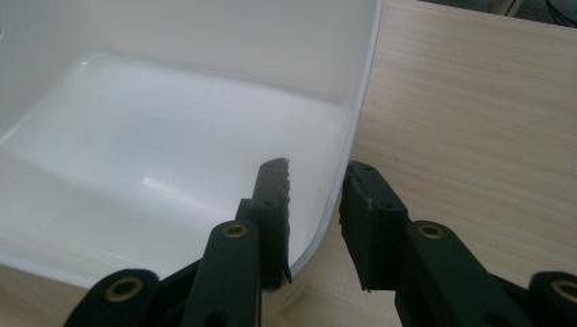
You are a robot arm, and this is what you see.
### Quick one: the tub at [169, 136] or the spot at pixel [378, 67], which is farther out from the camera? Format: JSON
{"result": "spot at pixel [378, 67]"}

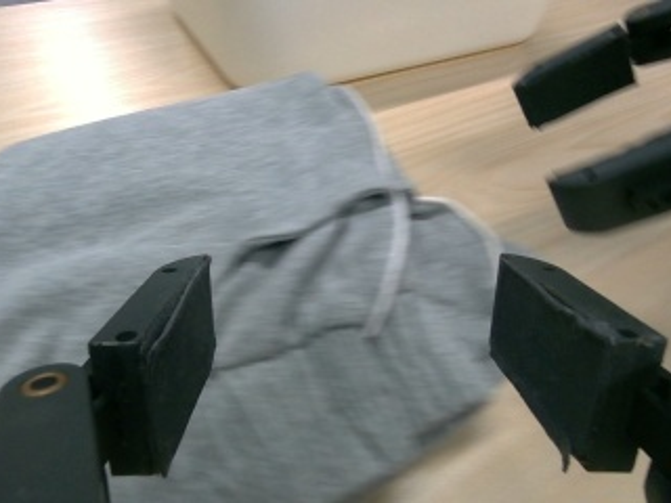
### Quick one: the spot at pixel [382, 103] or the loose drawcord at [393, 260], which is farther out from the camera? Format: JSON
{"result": "spot at pixel [382, 103]"}

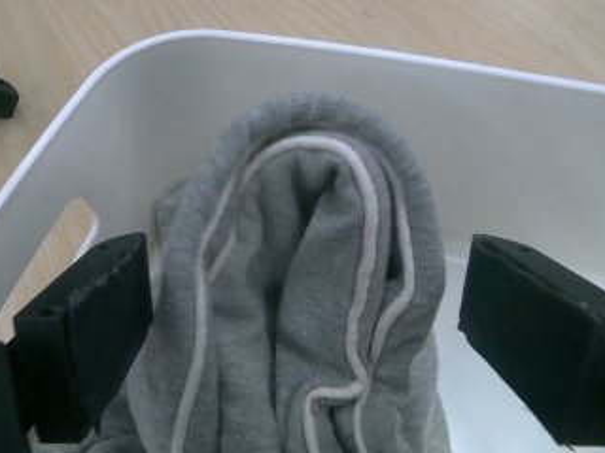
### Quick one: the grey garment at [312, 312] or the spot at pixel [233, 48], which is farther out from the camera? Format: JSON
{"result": "spot at pixel [233, 48]"}

